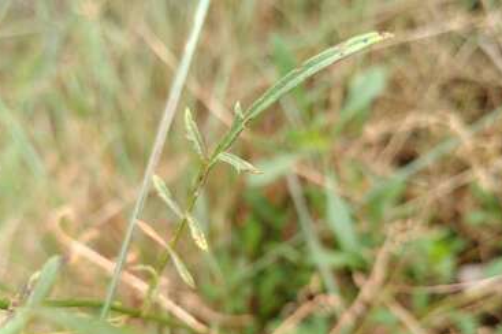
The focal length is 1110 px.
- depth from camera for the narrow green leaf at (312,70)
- I'd estimate 0.235 meters.
